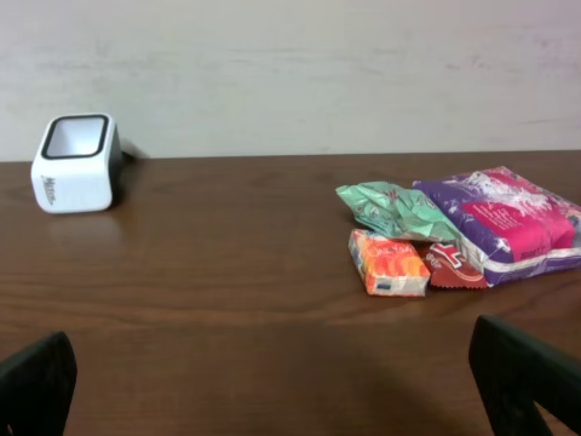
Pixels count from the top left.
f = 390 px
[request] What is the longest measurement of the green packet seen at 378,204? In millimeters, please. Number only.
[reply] 109
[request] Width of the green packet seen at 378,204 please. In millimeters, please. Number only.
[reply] 46
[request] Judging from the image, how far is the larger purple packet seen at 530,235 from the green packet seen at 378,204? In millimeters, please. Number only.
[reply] 131
